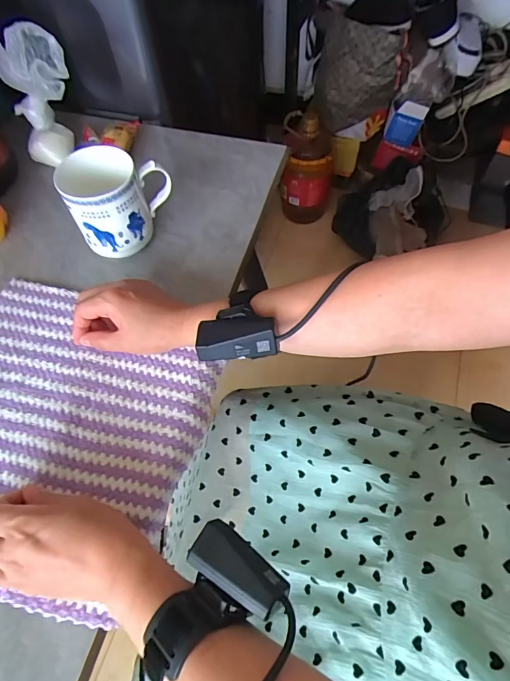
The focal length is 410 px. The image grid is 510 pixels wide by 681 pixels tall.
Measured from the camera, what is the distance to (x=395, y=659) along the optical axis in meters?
0.33

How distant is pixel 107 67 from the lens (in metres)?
0.58

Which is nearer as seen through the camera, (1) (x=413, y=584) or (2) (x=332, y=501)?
(1) (x=413, y=584)

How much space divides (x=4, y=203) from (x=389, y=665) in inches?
26.05

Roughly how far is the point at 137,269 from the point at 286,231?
2.801ft

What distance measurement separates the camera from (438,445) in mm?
423

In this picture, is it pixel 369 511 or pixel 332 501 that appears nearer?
pixel 369 511

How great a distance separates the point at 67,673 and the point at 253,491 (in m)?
0.27

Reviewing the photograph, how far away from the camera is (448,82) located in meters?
0.98

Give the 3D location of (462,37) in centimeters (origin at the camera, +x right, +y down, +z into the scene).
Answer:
(50.3, -73.3, 99.6)

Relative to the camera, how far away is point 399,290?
322 mm

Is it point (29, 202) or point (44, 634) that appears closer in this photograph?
point (44, 634)

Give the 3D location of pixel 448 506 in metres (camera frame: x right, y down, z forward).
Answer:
(0.167, 0.143, 0.355)

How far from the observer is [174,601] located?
0.27 meters

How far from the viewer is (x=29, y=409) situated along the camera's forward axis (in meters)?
0.41

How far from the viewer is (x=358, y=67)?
99.7 centimetres

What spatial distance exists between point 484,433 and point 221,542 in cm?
27.8

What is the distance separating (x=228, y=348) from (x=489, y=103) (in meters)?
1.15

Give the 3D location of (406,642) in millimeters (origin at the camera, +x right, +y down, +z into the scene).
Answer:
(120, 239, 326)

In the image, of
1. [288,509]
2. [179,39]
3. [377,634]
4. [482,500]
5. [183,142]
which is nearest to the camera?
[482,500]

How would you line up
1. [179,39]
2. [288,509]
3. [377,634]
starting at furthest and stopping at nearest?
[179,39], [288,509], [377,634]

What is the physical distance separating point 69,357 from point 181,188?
0.27 metres

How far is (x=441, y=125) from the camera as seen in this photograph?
3.810 feet
